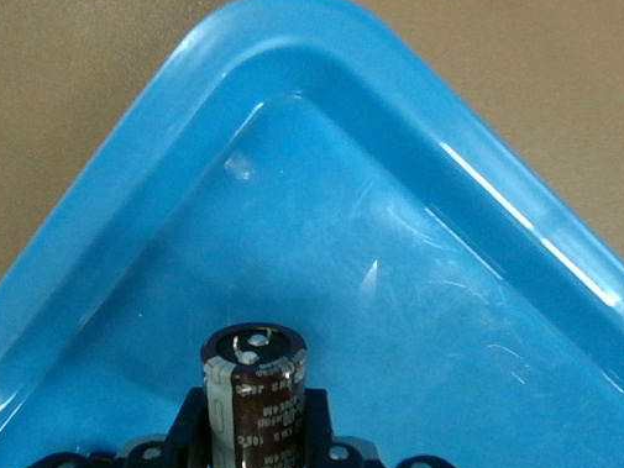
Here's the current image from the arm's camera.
[INFO] the tray floor @ [407, 309] camera distance: 16.7 centimetres
[INFO] the spot at pixel [20, 217] depth: 15.3 centimetres
[INFO] viewer distance to the electrolytic capacitor @ [255, 414]: 12.6 centimetres
[INFO] more distant of the spot at pixel [234, 242] / the spot at pixel [316, 71]: the spot at pixel [234, 242]
